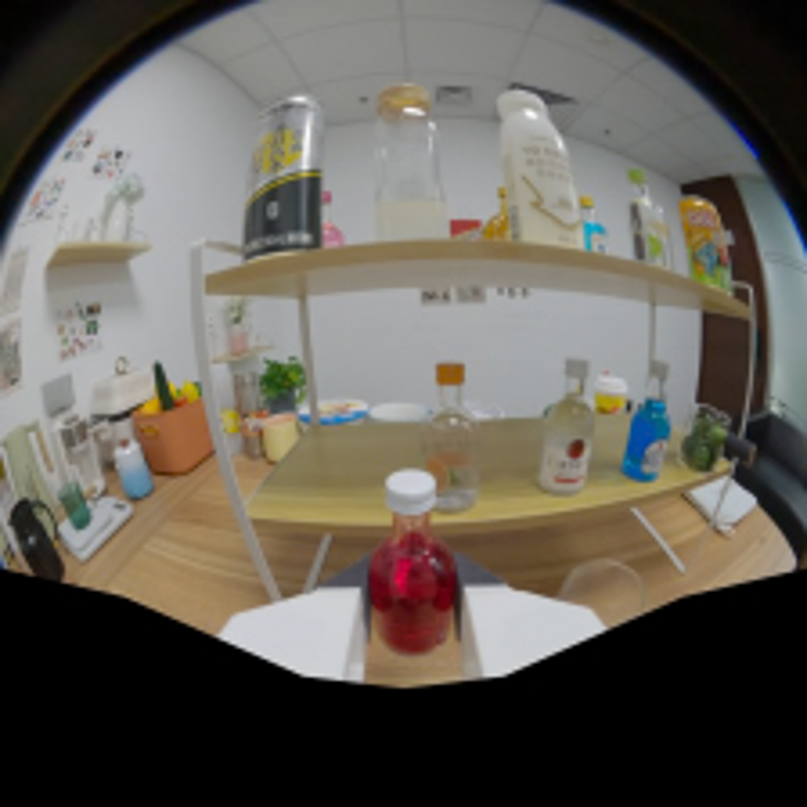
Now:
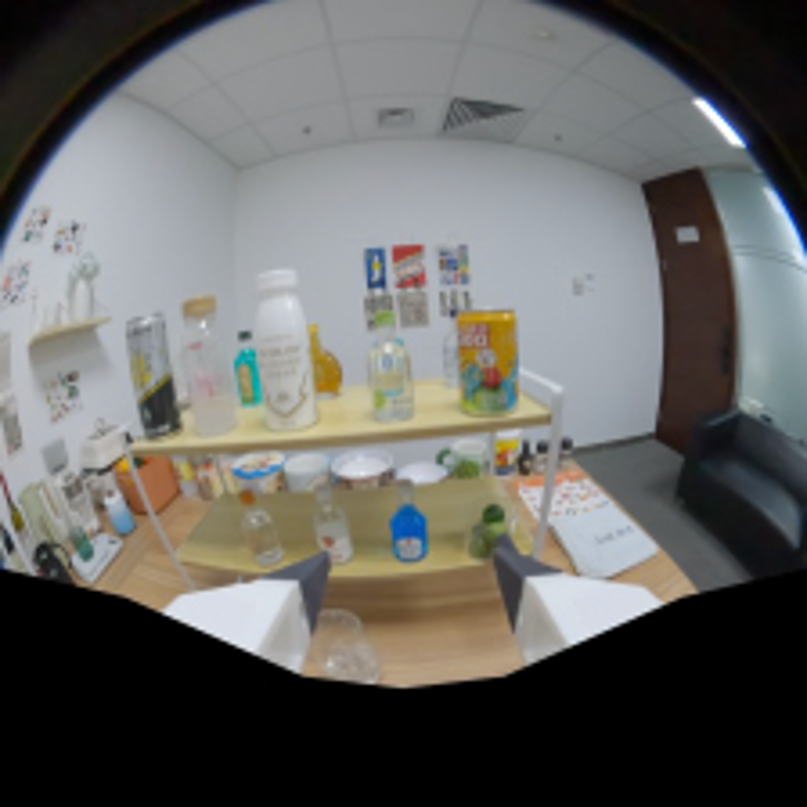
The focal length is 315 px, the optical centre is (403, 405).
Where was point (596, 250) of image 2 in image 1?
hidden
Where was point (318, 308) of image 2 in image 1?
hidden
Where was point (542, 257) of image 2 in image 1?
hidden
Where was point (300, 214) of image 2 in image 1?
[354, 181]
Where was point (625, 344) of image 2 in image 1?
[668, 339]
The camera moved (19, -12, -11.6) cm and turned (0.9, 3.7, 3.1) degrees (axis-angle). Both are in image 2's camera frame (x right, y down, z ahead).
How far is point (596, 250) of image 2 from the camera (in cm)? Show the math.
Same point in image 1: hidden, so can't triangulate
Depth by eye: about 190.2 cm
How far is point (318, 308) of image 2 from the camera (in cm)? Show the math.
Same point in image 1: hidden, so can't triangulate
Depth by eye: about 197.3 cm
